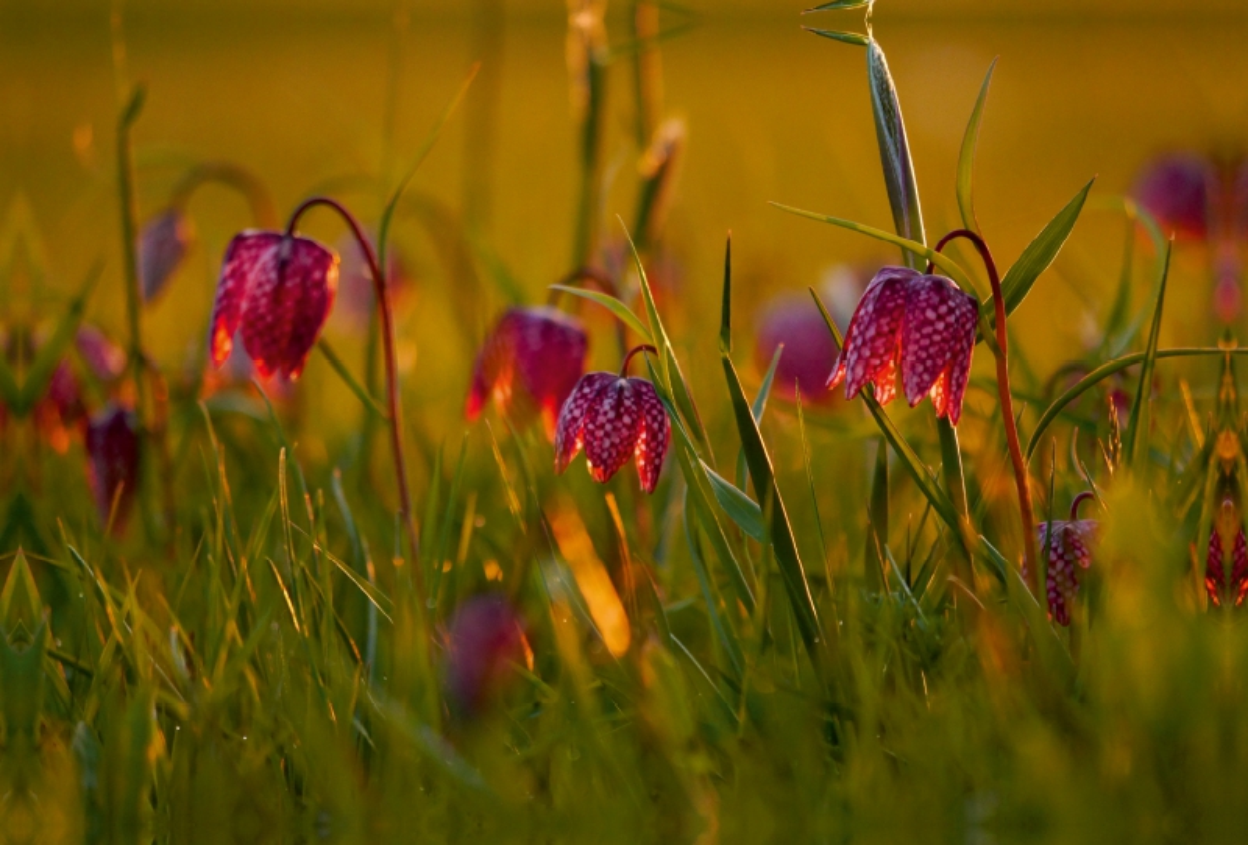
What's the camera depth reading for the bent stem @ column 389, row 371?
Looks like 0.606 meters.
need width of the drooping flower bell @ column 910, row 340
Something like 0.036 meters.
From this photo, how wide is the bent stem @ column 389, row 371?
0.003 meters wide.
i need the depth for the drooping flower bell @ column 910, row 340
Approximately 0.516 meters.
